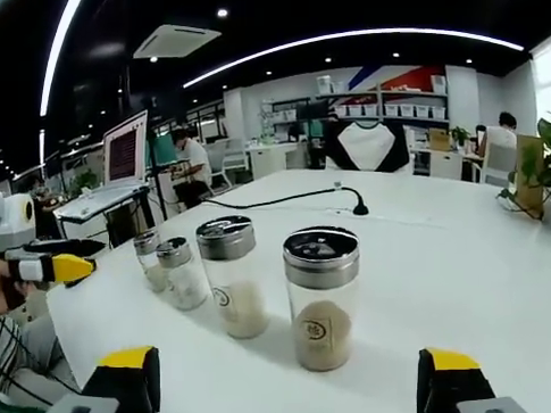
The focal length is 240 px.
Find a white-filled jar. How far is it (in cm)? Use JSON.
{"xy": [226, 239], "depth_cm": 19.4}
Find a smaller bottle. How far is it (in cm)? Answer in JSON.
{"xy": [185, 285], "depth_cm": 27.6}
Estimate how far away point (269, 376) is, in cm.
19.6
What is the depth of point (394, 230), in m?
0.443
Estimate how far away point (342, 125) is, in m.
1.198
